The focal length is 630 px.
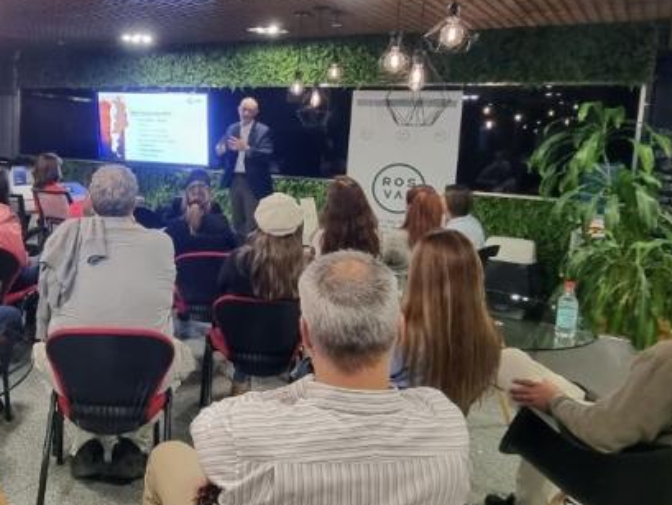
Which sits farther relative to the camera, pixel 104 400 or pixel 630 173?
pixel 630 173

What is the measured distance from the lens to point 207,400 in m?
3.54

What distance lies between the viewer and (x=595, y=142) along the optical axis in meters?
5.44

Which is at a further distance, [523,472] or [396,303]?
[523,472]

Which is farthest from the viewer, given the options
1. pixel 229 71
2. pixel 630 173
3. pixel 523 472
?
pixel 229 71

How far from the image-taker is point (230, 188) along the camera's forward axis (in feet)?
24.3

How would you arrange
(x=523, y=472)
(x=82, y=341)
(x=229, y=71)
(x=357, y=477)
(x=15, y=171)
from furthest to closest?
(x=229, y=71), (x=15, y=171), (x=523, y=472), (x=82, y=341), (x=357, y=477)

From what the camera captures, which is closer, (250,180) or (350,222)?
(350,222)

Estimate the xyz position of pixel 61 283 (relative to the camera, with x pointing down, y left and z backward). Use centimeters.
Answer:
(14, 115, -245)

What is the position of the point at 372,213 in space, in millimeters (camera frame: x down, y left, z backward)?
(-210, -125, -3330)

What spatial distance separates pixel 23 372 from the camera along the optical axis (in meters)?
3.65

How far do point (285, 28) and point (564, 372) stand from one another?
210 inches

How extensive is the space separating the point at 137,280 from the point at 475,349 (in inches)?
48.5

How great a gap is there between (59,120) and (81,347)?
859 cm

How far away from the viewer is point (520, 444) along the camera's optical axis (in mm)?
2454

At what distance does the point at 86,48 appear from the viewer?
905 cm

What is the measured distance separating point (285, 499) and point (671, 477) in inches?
53.4

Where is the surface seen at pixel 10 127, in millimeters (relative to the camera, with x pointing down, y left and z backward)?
(-2148, 5610, -9656)

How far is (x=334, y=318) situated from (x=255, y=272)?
1.76 metres

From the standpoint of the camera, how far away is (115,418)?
229 centimetres

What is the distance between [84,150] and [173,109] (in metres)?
1.87

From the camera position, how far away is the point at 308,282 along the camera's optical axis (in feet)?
4.51

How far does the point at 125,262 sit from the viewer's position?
2.41m
